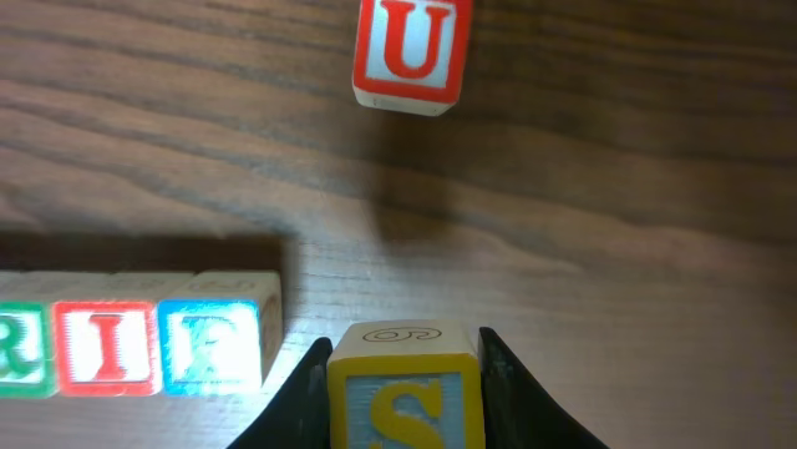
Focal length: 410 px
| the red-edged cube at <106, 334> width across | 2.9 cm. |
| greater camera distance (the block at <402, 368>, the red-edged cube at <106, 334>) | The red-edged cube. |
